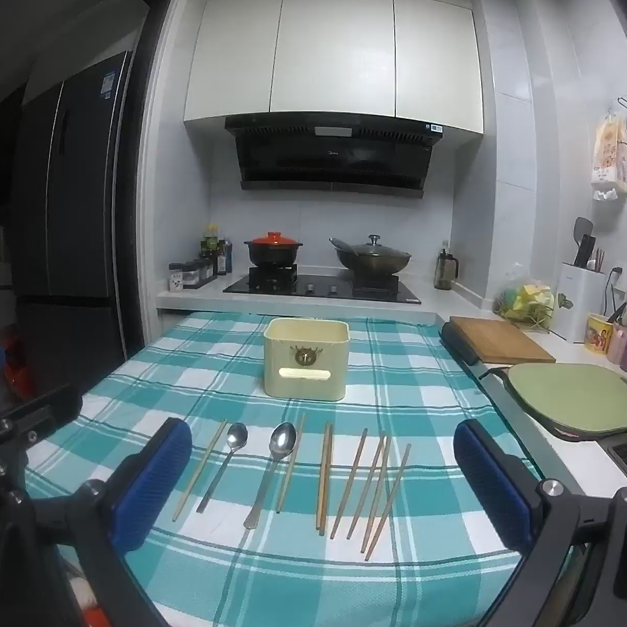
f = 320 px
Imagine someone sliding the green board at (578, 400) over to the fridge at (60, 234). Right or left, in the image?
left
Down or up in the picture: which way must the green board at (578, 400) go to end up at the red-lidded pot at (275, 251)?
up
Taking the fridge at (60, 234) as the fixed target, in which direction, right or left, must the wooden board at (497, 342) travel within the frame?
left
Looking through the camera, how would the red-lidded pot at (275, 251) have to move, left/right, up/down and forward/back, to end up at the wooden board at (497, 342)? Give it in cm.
right 63.6 centimeters, down 34.3 centimeters, back 52.7 centimeters
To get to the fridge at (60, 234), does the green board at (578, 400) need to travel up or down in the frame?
up
